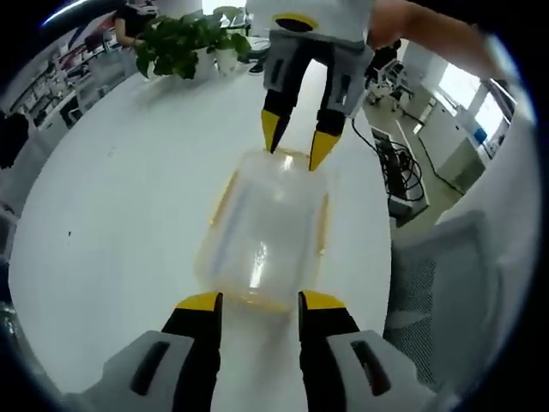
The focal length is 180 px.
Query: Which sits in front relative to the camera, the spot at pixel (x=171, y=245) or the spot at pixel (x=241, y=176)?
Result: The spot at pixel (x=171, y=245)
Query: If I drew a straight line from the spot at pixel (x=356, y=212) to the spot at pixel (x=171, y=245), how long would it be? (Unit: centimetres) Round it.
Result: 28 cm
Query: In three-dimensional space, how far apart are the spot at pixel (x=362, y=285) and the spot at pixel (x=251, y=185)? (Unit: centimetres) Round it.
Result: 22 cm
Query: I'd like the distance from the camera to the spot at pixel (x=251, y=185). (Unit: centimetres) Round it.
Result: 28 cm
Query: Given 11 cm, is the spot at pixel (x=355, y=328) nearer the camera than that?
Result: Yes
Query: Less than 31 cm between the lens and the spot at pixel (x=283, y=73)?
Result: Yes
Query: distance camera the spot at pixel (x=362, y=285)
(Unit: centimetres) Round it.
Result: 21 cm
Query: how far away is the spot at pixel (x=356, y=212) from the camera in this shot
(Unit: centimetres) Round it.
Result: 26 cm
